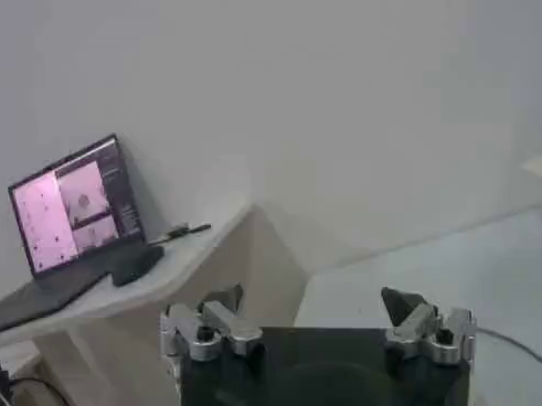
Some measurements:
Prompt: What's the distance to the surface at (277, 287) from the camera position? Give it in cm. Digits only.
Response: 86.3

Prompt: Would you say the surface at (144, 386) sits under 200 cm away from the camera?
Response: Yes

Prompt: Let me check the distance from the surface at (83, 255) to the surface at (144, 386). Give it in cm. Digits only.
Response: 46.2

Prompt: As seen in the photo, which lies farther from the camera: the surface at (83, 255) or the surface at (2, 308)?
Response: surface at (83, 255)

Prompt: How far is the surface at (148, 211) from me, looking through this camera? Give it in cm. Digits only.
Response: 89.7

